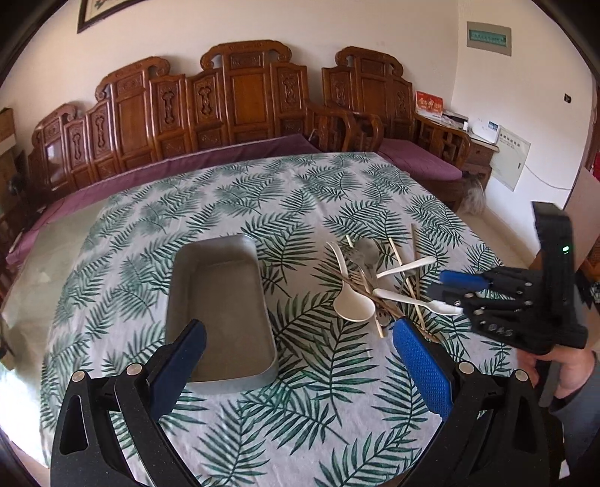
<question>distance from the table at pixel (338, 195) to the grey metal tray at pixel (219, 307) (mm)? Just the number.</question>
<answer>370</answer>
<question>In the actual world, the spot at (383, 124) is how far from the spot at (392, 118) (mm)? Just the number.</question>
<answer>97</answer>
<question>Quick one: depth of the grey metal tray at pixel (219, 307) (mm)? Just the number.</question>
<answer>302</answer>
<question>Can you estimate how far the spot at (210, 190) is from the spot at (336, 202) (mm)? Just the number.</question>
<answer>317</answer>
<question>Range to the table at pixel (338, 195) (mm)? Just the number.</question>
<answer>527</answer>
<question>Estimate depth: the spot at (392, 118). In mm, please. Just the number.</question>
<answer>1301</answer>
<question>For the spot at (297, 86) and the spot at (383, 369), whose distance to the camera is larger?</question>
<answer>spot at (297, 86)</answer>
